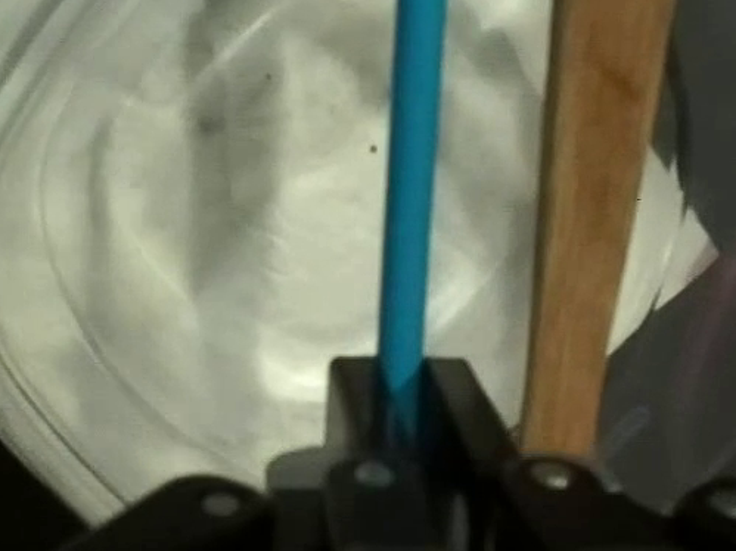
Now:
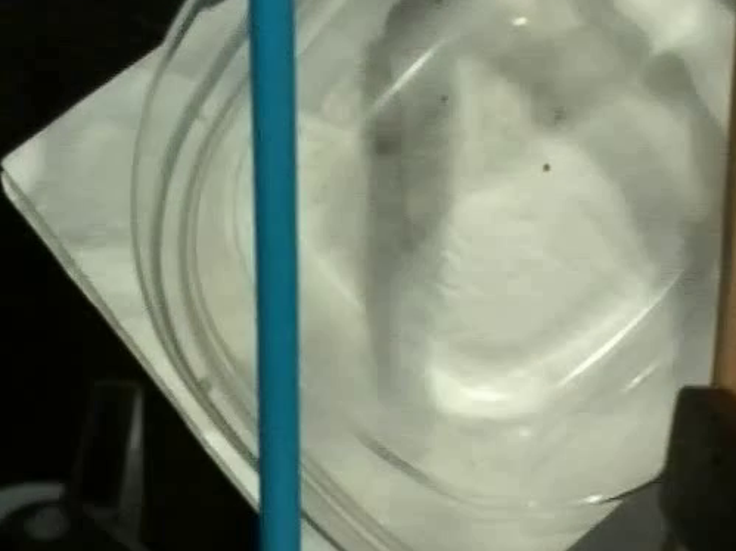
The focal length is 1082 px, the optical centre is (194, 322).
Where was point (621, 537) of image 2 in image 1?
hidden
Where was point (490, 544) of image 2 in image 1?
hidden
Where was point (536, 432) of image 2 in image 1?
hidden
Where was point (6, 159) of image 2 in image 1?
out of view
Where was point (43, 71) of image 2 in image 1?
out of view
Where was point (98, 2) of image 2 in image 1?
out of view
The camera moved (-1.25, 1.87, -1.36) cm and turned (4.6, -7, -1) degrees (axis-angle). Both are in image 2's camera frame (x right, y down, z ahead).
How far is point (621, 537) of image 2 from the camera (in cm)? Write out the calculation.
In image 1: hidden, so can't triangulate
Depth ≈ 29.3 cm
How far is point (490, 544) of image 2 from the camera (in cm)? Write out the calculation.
In image 1: hidden, so can't triangulate
Depth ≈ 29.2 cm
